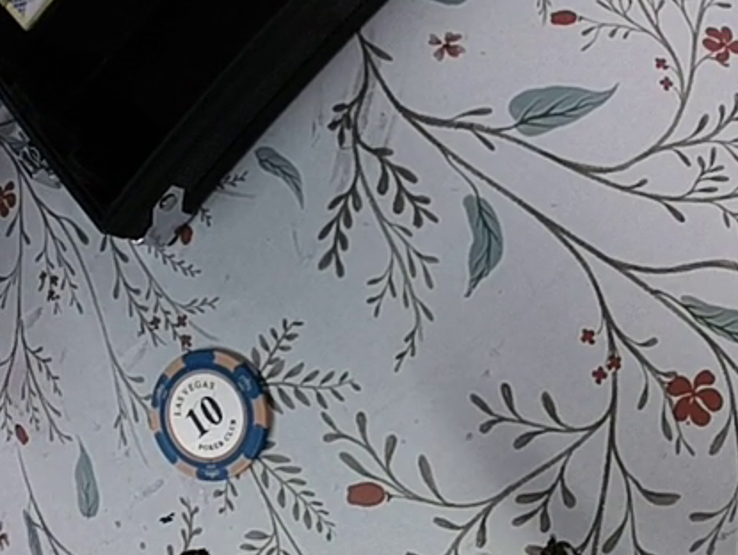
How far is point (436, 491) away from point (232, 235), in cm? Number only.
9.7
Depth reading at point (72, 337), in cm? Number only.
19.3
I need to know if point (13, 472) is closer than 40 centimeters to the camera.
Yes.
Point (109, 459) and point (436, 491): which one is nearer to the camera?
point (436, 491)
Please determine whether point (232, 235) is closer to the camera than point (648, 367).
No.
How far away does point (265, 399) sit from the point where this was shot, in cm? Number only.
17.2
